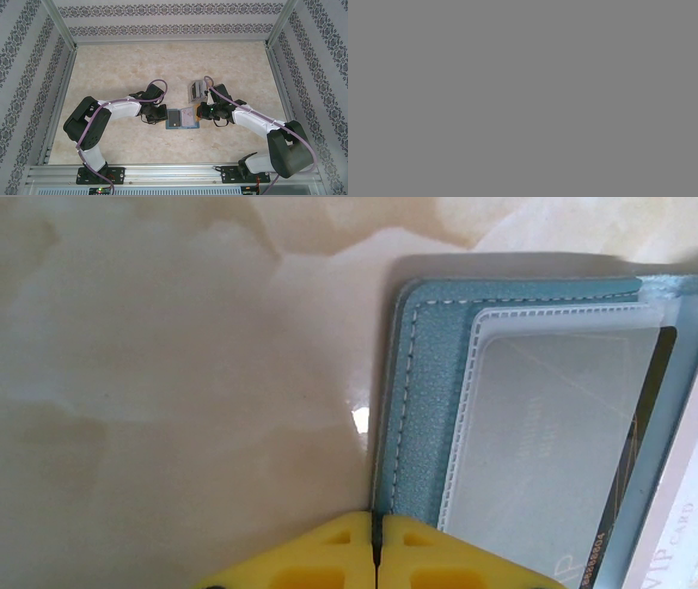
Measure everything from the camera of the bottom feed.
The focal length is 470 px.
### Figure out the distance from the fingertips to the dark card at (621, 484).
around 6.5 centimetres

